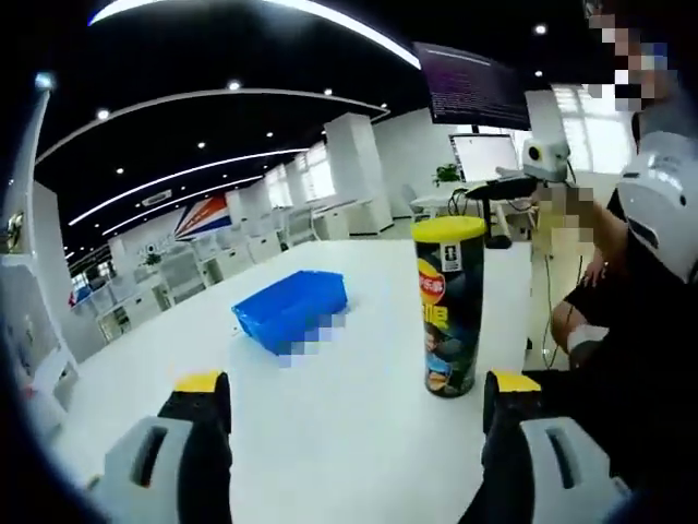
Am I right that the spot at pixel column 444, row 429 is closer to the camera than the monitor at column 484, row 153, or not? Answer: Yep
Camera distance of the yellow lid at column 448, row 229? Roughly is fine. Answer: About 18 cm
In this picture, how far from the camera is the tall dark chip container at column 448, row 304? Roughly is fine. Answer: About 20 cm
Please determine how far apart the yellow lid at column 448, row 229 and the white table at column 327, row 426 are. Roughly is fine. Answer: About 27 cm
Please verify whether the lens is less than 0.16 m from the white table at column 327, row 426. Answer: Nope
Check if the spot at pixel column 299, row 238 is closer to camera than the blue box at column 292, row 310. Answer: Nope
